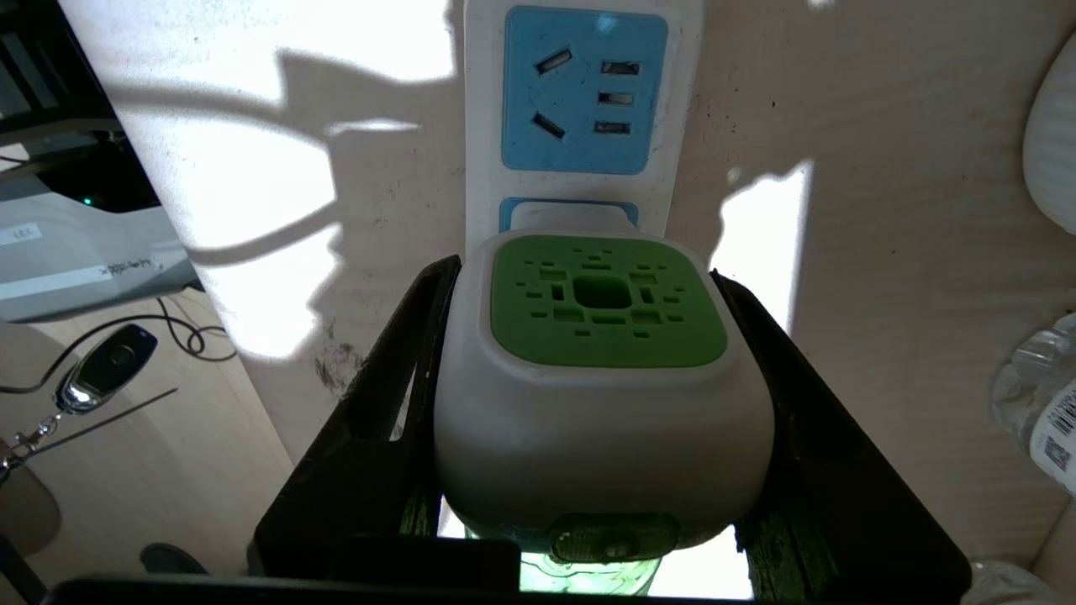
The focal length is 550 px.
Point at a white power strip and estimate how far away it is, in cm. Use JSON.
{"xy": [498, 183], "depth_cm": 15.7}
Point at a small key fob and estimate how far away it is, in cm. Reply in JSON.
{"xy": [118, 358], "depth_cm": 33.8}
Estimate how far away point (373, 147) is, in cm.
16.0
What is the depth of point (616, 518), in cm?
7.8
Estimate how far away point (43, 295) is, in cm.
74.7
